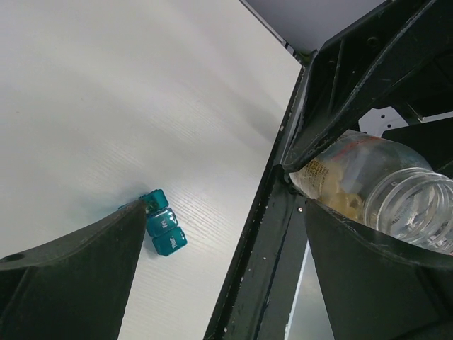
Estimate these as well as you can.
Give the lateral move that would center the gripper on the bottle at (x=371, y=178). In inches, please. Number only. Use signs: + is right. +2.7
